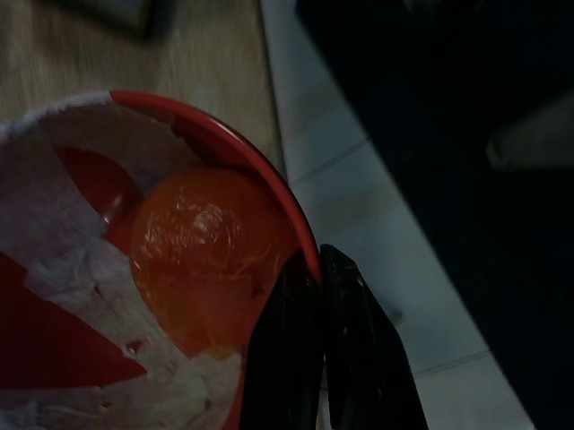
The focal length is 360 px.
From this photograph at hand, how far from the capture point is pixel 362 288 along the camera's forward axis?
0.260 ft

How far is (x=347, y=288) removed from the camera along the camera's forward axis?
0.256 ft

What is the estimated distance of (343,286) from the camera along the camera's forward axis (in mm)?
78

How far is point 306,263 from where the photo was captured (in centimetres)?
9.0
